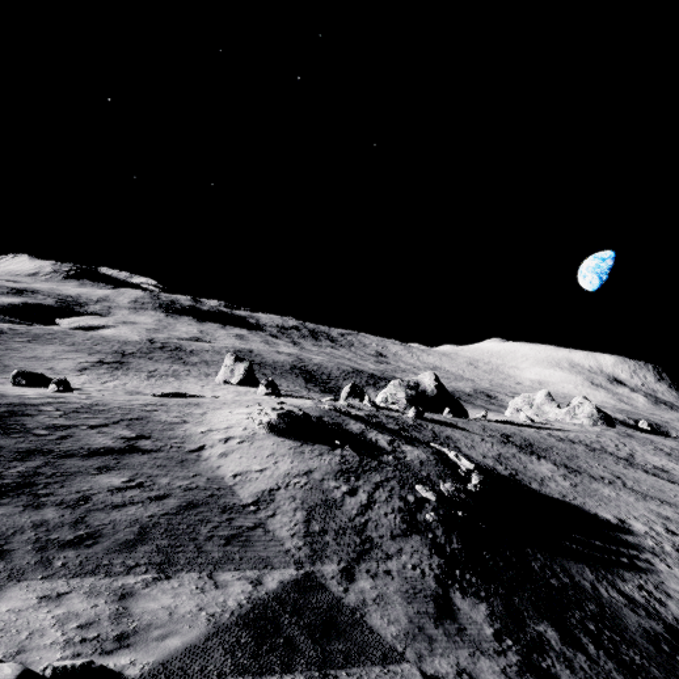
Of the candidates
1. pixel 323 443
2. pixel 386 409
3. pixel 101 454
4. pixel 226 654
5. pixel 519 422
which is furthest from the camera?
pixel 519 422

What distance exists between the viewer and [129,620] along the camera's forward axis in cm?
641

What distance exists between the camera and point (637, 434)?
82.4m

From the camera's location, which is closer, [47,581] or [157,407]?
[47,581]

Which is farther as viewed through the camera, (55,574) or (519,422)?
(519,422)

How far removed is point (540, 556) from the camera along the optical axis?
17.9 m

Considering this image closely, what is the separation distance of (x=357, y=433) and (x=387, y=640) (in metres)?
17.7

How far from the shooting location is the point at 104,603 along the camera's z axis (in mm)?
6864

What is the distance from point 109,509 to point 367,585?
732 cm

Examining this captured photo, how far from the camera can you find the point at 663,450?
221 feet

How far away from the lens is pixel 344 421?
96.7 ft

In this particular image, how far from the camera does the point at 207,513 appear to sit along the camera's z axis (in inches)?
492

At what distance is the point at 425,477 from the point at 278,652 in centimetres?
1597

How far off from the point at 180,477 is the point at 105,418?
7.17m

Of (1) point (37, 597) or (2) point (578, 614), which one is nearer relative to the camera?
(1) point (37, 597)

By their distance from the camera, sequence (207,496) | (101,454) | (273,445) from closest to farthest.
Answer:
(207,496)
(101,454)
(273,445)

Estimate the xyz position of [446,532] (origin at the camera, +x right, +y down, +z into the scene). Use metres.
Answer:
(4.24, 7.85, 16.88)

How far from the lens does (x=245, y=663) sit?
620 cm

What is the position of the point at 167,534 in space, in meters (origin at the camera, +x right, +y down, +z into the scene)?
(-4.48, 5.09, 10.50)

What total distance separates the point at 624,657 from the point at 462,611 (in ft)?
15.5

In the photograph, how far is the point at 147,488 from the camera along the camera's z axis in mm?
12839

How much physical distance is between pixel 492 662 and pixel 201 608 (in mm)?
6905

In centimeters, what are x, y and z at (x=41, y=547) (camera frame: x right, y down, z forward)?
(-626, 439, 836)
